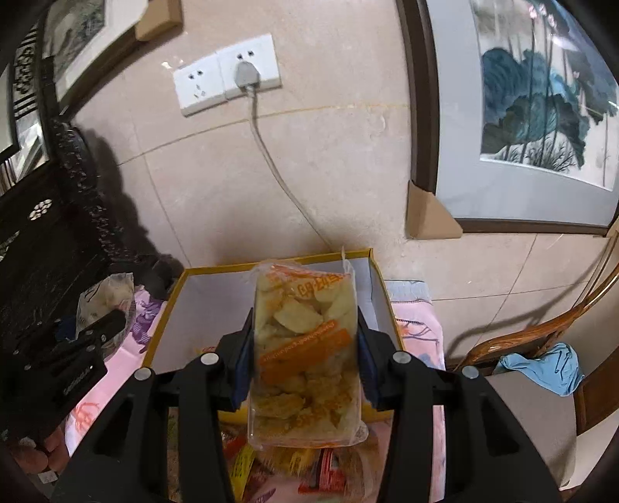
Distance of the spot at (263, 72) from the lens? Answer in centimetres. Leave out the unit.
25.0
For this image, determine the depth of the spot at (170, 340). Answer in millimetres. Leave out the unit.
303
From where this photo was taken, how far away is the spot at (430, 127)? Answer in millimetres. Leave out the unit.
236
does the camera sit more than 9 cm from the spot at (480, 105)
Yes.
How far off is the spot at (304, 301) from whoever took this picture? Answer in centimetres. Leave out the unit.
9.6
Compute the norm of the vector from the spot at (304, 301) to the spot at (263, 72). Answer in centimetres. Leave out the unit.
31.1
